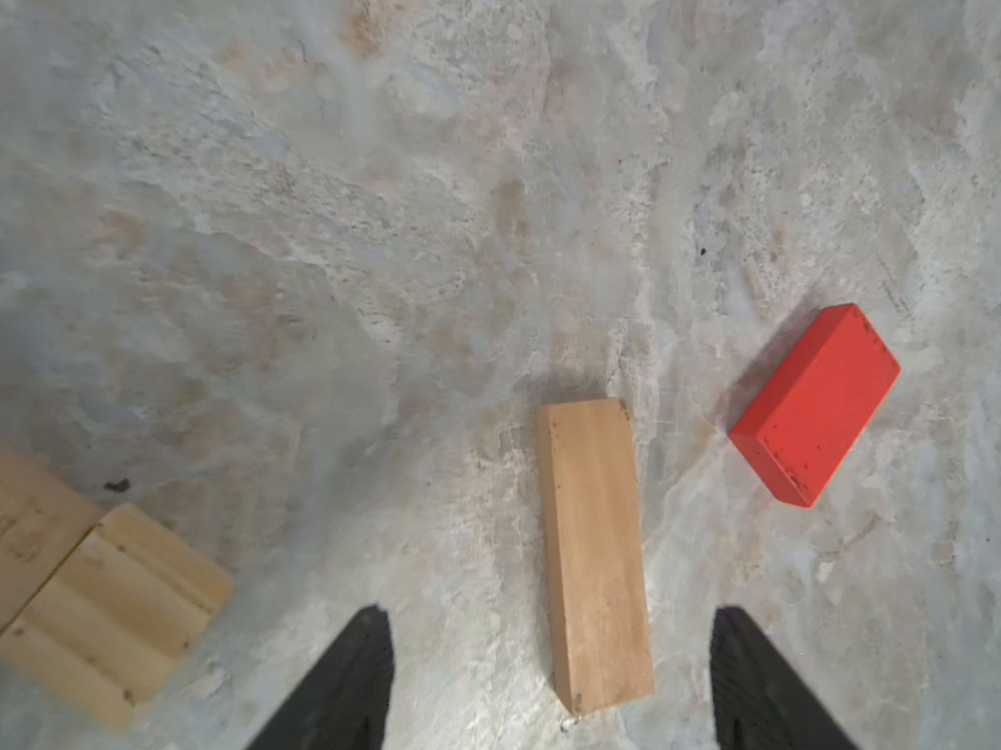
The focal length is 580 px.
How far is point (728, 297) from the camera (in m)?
0.201
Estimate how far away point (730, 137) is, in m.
0.209
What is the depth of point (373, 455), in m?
0.155
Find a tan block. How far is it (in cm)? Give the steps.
Location: (595, 553)
Endpoints: (545, 561), (642, 553)
Size in the image = √((642 - 545)² + (561 - 553)²) = 97 px
True size ≈ 2.7 cm
Depth = focal length × true size / size in the image = 580 × 2.7 / 97 = 16.1 cm
